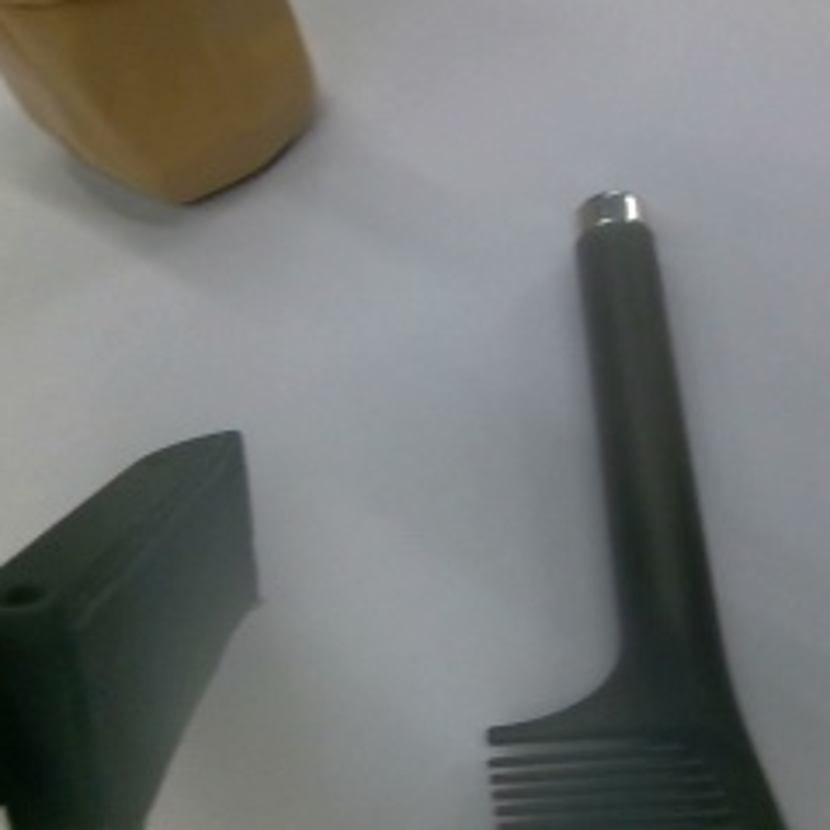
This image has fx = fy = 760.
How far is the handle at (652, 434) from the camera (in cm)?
16.1
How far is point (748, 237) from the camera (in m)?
0.188
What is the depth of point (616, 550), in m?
0.155
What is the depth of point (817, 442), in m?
0.163
